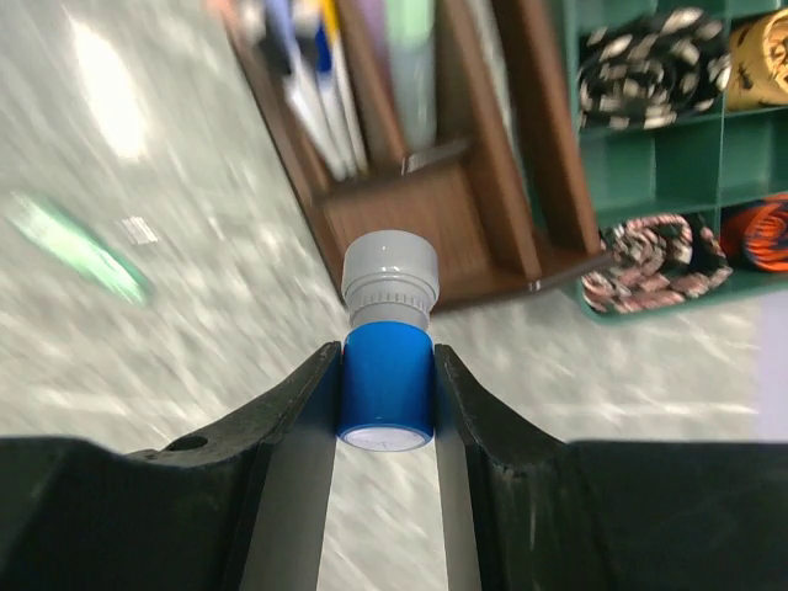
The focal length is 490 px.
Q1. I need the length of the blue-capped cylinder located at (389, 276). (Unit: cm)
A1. 6.8 centimeters.

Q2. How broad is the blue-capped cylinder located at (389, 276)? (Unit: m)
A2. 0.024 meters.

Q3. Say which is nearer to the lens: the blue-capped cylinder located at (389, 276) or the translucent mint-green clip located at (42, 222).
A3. The blue-capped cylinder.

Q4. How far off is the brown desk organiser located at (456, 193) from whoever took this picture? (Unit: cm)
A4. 27.3 centimeters.

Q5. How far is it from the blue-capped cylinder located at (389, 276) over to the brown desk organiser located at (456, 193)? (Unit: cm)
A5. 13.9 centimeters.

